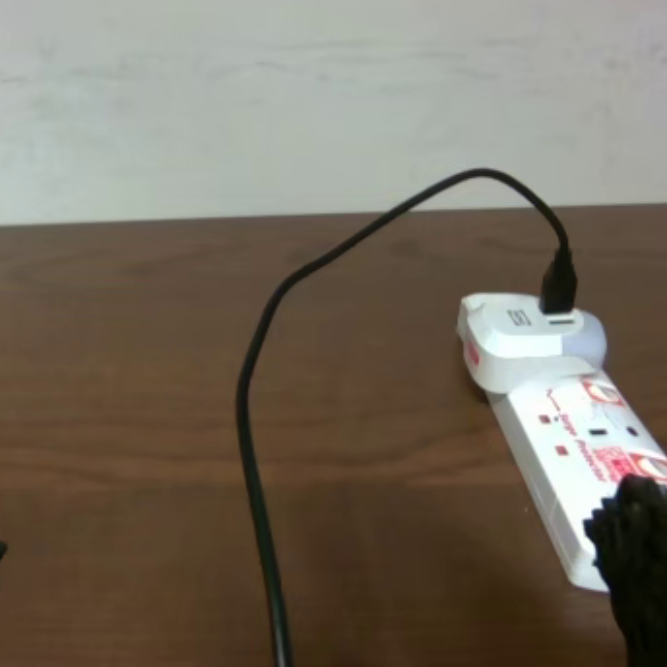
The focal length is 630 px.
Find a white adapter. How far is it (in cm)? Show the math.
Pixel: (580, 441)
Edges: (514, 454), (623, 400)
Apparent size = sqrt((623 - 514)**2 + (454 - 400)**2) = 122 px
True size ~ 6.3 cm
Distance = focal length * true size / apparent size = 630 * 6.3 / 122 = 32.5 cm
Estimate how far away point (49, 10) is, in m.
0.526
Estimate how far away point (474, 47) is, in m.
0.534
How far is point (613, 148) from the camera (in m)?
0.575
